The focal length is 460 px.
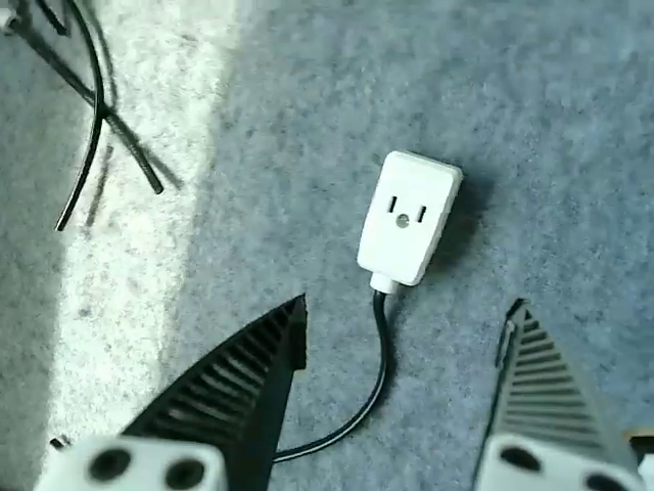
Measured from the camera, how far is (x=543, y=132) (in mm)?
177

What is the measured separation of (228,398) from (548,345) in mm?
70

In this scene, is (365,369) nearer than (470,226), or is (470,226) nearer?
(470,226)

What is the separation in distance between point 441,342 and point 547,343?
3.95 inches

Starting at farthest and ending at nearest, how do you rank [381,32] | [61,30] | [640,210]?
[61,30], [381,32], [640,210]

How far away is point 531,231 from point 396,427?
10.7 centimetres

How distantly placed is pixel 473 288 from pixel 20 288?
26.8 cm

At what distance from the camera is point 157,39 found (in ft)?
0.743

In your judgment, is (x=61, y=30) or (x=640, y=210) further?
(x=61, y=30)

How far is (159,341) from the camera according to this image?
25.5 centimetres

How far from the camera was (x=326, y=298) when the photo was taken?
21.7 cm

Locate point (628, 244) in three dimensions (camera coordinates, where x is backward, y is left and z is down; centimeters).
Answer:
(-17.3, -11.3, 0.0)

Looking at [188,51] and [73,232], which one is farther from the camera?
[73,232]

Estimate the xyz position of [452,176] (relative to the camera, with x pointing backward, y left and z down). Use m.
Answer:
(-0.168, -0.046, -0.025)

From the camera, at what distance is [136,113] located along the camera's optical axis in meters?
0.237

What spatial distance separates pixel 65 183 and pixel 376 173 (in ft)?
0.588

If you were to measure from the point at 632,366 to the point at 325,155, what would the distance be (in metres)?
0.150

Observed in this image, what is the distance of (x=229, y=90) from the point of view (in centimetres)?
21.7

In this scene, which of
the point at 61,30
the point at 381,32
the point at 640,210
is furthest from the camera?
the point at 61,30

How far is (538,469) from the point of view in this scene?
7.1cm

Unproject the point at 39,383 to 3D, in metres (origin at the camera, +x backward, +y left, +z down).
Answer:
(-0.294, 0.182, 0.088)

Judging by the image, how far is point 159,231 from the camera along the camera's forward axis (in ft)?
0.800

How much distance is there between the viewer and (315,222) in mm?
213
